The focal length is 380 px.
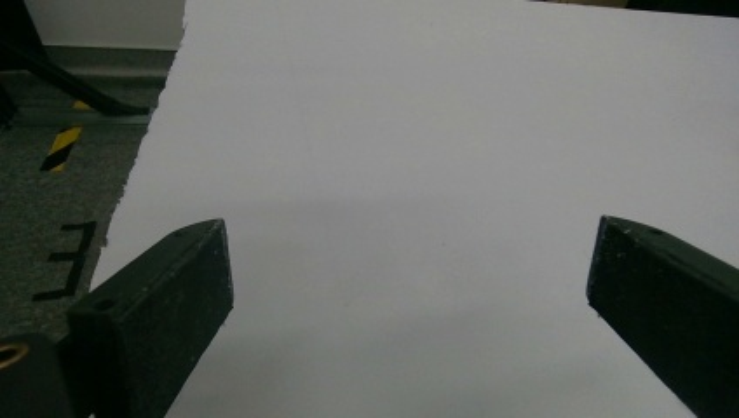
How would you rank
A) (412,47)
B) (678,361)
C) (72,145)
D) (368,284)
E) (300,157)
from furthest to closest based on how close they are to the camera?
1. (72,145)
2. (412,47)
3. (300,157)
4. (368,284)
5. (678,361)

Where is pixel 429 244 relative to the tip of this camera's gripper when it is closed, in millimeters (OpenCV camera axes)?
(23, 12, 95)

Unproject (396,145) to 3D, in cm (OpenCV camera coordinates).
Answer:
(1.8, -4.3, 25.7)

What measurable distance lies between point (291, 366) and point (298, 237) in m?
0.066

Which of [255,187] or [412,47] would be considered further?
[412,47]

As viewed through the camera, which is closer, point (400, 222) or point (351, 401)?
point (351, 401)

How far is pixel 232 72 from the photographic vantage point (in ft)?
0.945

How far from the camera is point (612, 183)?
0.257 m

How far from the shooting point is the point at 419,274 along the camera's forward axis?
0.196 meters

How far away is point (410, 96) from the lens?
295 mm

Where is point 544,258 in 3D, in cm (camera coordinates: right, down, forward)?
(9.8, 2.8, 21.1)

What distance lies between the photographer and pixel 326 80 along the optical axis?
0.296 m

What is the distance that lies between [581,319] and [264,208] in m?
0.176

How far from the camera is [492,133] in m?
0.277

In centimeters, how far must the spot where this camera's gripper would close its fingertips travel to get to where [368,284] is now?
8.2

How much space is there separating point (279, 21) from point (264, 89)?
10.9 cm

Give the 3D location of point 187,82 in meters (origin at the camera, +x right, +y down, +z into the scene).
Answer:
(-0.133, -0.093, 0.275)

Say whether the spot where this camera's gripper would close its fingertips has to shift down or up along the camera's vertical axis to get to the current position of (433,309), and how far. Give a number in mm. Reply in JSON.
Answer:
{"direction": "down", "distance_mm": 41}

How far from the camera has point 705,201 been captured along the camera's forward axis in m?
0.256

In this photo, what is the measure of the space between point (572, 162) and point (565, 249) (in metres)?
0.081

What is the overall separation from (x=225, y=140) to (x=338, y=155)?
0.239ft

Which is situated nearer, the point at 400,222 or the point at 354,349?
the point at 354,349

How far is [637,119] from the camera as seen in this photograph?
308 millimetres

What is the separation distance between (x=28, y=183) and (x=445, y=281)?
4.439ft

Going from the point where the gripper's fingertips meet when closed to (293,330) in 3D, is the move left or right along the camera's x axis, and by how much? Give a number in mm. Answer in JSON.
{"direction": "left", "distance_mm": 44}

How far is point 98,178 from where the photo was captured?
3.681 ft

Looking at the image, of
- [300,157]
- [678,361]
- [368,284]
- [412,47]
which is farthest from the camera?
[412,47]
